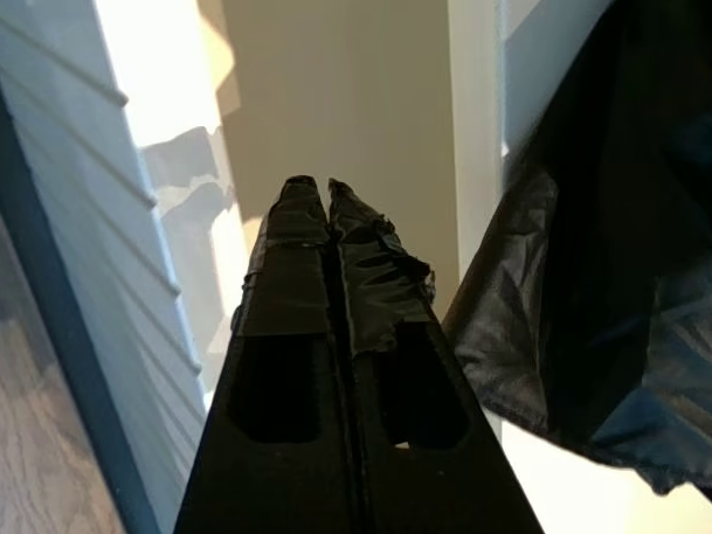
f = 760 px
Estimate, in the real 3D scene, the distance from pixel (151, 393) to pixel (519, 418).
As the crow flies, pixel (151, 393) to pixel (519, 418) is 11.3 cm.
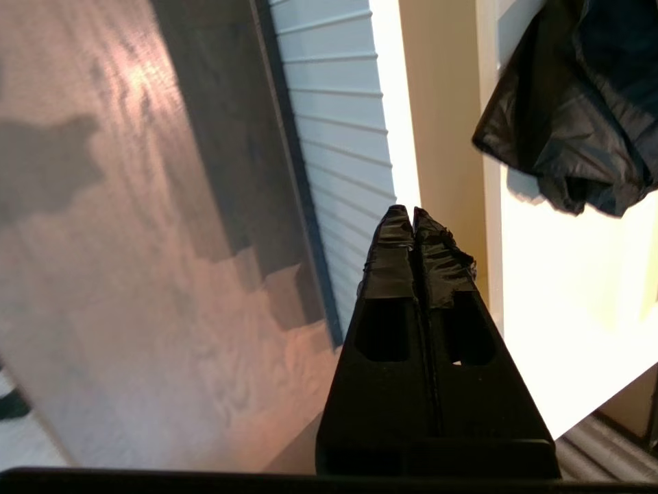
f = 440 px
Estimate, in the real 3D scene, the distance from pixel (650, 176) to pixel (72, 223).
As the crow flies, pixel (650, 176) to pixel (72, 223) is 61.3 cm.
